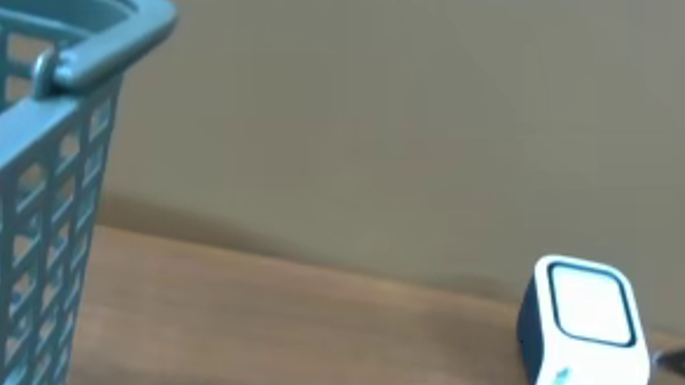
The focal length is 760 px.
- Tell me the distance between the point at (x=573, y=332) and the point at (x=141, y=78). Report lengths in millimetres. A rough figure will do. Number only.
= 421
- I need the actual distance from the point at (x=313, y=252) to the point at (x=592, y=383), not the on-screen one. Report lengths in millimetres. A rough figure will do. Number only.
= 292
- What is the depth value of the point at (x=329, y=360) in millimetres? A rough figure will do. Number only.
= 609
